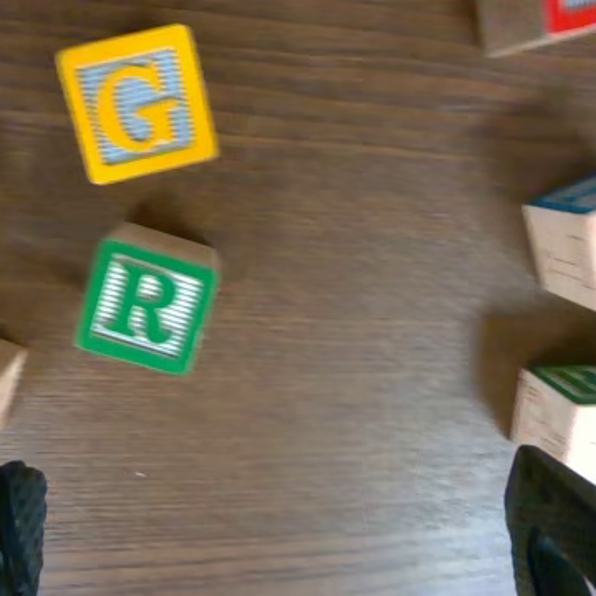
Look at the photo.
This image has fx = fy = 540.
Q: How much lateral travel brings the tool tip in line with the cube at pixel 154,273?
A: That's 25 millimetres left.
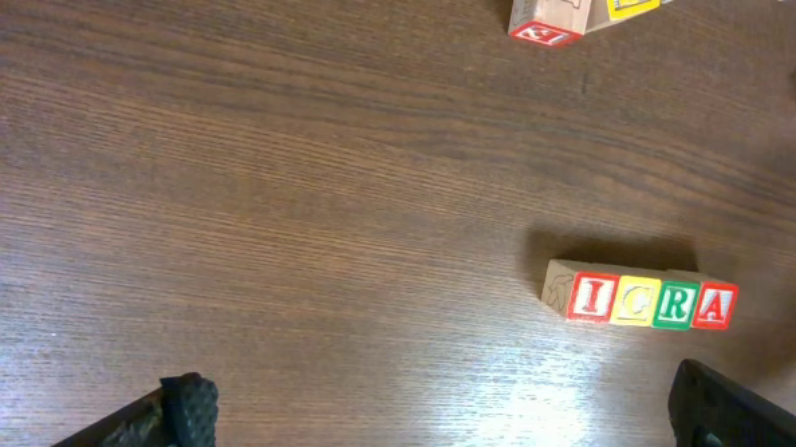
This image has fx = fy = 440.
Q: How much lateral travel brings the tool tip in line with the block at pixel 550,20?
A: That's 59 millimetres right.
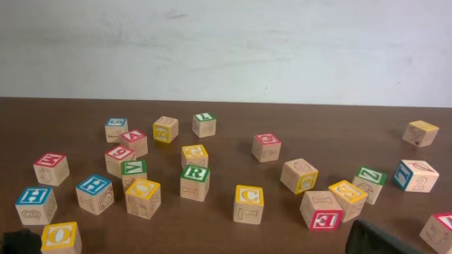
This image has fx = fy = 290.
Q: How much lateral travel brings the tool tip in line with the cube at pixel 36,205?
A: That's 155 millimetres left.
